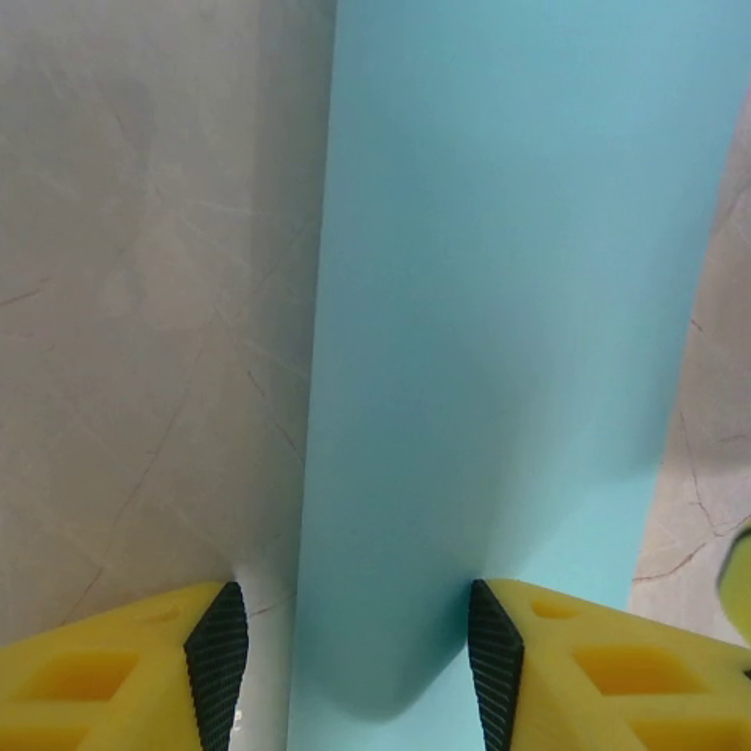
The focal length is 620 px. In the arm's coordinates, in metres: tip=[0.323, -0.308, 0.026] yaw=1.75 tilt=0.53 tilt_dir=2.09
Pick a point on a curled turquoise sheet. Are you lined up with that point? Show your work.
Curled turquoise sheet: pixel (529, 149)
Going straight down, the gripper lands at: (335, 590)
Gap right in the picture ≈ 0.032 m
Gap up in the picture ≈ 0.066 m
Picture right, in the arm's axes = (cos(yaw), sin(yaw)) = (cos(1.75), sin(1.75)) = (-0.178, 0.984)
Picture up, in the arm's axes = (-sin(yaw), cos(yaw)) = (-0.984, -0.178)
Move = gap right · picture right + gap up · picture up = 0.032 · (-0.178, 0.984) + 0.066 · (-0.984, -0.178) = (-0.071, 0.020) m
Target = tip + move = (0.323, -0.308) + (-0.071, 0.020) = (0.252, -0.288) m
Distance to move = √((-0.071)² + 0.020²) = 0.074 m
Lined up (within 0.02 m)? 0.074 ≥ 0.02, so no
